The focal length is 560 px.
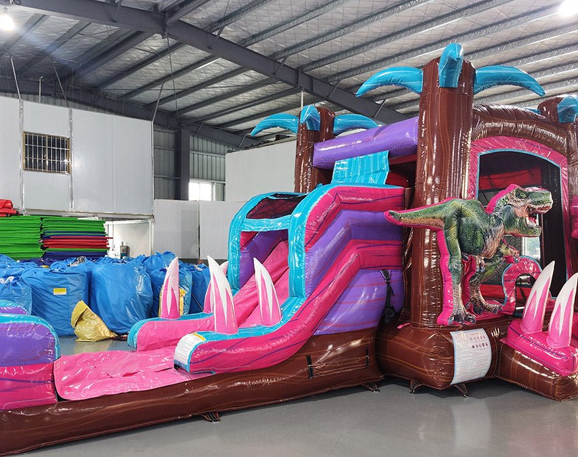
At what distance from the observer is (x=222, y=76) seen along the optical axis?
465 inches

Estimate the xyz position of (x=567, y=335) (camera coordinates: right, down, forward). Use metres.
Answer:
(1.87, 0.71, 3.75)

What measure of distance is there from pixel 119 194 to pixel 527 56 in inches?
288

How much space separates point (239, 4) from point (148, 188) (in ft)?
12.3

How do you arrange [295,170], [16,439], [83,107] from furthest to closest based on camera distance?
[83,107] → [295,170] → [16,439]

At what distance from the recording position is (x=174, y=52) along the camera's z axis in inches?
414

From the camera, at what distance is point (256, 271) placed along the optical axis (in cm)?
359

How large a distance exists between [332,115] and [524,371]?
3020 millimetres

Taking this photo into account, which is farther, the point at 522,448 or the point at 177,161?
the point at 177,161

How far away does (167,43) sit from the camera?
33.1 feet

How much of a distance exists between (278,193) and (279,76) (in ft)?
21.0

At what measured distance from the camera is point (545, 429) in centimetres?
315

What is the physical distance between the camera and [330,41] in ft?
30.5

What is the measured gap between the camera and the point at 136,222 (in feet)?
35.9

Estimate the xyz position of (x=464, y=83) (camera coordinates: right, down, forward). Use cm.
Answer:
(126, -104, 405)

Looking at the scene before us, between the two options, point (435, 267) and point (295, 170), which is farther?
point (295, 170)

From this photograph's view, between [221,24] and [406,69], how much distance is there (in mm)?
5360

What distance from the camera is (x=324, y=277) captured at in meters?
3.80

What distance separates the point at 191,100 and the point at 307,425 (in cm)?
1228

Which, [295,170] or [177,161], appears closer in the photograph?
[295,170]

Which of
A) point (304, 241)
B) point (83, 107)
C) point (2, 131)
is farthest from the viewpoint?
point (83, 107)

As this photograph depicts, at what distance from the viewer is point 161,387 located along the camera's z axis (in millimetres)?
3083

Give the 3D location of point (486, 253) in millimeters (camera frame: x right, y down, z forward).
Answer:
(1379, 178, 3915)
